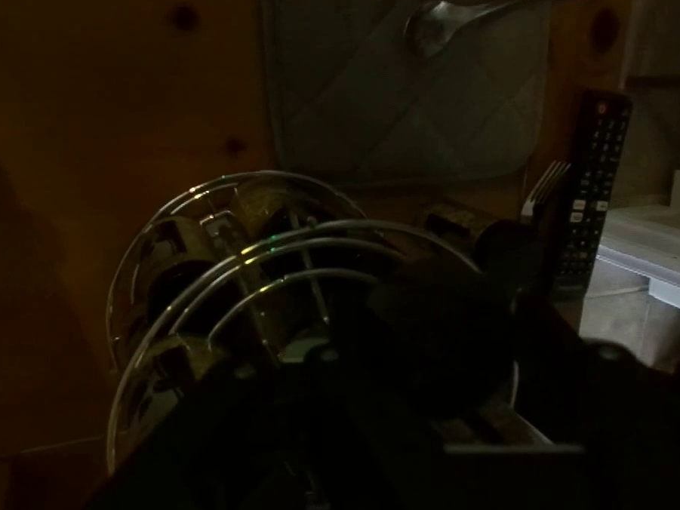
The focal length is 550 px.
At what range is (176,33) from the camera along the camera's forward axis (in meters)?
0.317

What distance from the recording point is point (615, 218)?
1591mm

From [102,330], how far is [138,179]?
100 millimetres

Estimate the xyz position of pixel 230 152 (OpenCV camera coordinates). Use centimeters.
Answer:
(-6.9, -6.5, 34.8)

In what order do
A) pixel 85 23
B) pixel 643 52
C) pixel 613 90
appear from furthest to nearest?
pixel 643 52
pixel 613 90
pixel 85 23

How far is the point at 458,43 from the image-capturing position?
374mm

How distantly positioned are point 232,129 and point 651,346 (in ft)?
6.242

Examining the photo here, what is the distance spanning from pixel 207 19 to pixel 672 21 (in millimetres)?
1607

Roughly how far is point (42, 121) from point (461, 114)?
0.870 ft

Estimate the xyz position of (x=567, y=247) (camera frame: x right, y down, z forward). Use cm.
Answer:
(18.1, -0.6, 44.3)

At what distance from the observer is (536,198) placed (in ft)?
1.454

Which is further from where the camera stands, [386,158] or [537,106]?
[537,106]

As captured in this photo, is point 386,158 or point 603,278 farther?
point 603,278

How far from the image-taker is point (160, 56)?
318 millimetres

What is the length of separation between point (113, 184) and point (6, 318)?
10.3cm

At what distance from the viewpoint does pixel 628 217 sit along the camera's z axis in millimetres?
1586

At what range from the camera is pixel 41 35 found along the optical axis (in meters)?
0.294

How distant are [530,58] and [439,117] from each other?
83 millimetres

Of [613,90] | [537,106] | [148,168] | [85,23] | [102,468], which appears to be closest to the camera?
[85,23]

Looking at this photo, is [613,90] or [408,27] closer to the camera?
[408,27]

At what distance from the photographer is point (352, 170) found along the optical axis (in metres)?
0.375

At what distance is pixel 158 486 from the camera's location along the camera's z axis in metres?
0.083

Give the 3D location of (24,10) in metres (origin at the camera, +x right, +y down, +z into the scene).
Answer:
(-0.164, -0.127, 0.288)
